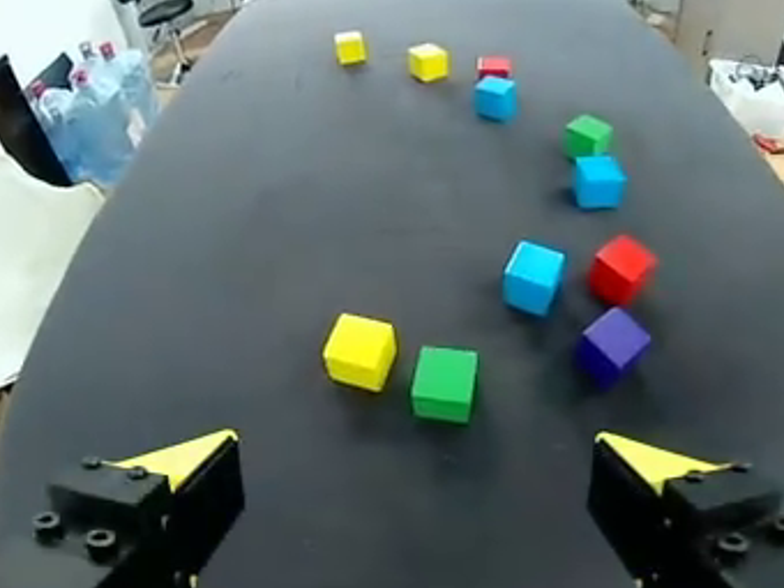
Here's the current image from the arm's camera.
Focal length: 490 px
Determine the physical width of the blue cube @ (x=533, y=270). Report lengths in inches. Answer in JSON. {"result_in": 1.3}
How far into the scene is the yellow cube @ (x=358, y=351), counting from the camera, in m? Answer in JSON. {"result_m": 0.261}
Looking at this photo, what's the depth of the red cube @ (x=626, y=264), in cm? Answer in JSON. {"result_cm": 28.7}
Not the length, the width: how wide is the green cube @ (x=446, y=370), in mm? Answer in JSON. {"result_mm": 31}
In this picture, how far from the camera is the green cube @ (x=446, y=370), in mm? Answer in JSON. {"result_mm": 250}
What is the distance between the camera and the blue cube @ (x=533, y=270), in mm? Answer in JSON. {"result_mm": 288}
